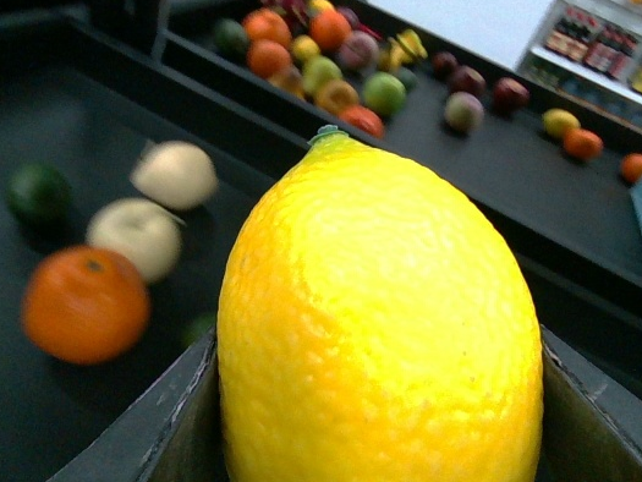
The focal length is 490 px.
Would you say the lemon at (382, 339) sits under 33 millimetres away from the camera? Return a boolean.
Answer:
False
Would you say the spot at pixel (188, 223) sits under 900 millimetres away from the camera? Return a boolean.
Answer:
True
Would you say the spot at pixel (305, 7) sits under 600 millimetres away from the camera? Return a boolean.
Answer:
False
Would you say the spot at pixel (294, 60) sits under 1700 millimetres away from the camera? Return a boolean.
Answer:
True
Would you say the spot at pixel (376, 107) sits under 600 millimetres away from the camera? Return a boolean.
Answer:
False
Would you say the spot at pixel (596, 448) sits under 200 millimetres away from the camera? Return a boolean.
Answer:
True
